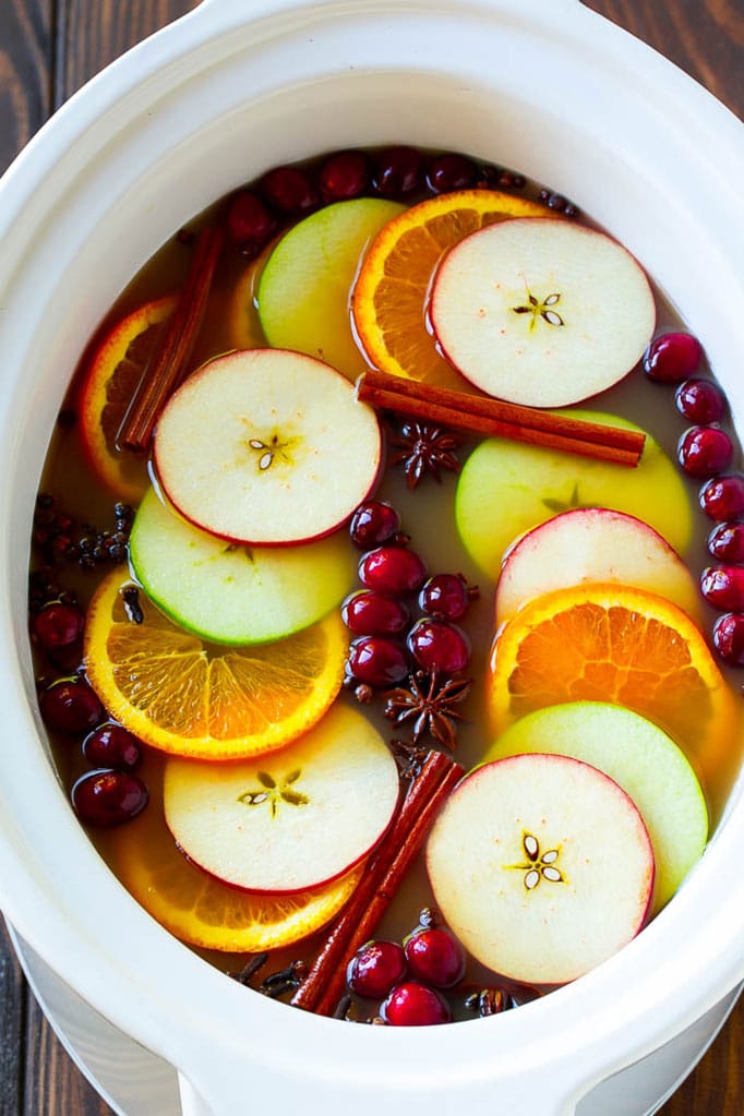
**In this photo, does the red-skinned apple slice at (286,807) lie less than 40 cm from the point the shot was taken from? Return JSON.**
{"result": false}

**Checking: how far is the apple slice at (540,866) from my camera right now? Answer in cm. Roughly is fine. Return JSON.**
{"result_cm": 56}

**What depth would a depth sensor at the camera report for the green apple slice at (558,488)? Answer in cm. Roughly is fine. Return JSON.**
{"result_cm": 60}

